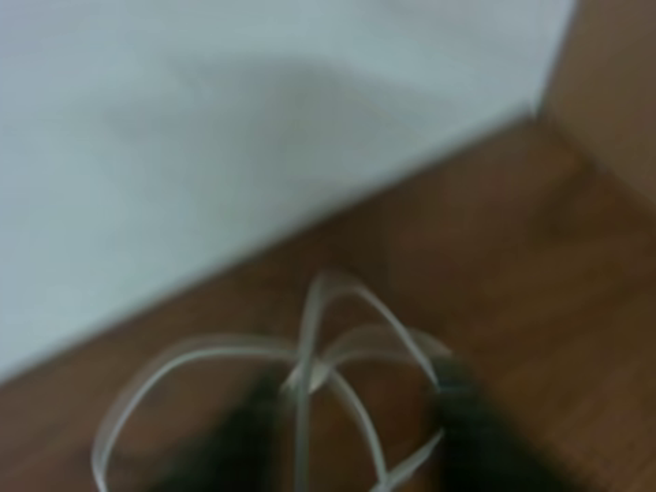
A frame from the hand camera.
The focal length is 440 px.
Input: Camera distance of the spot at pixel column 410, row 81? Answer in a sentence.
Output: I'd say 26.3 centimeters.
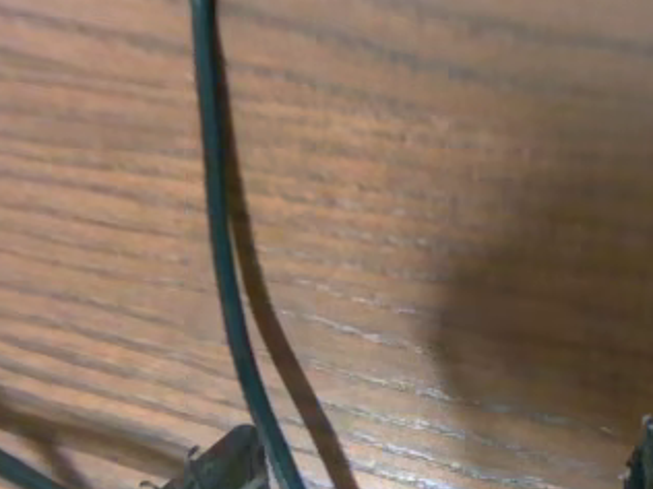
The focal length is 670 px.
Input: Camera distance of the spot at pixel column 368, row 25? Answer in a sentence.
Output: I'd say 15.9 centimeters.
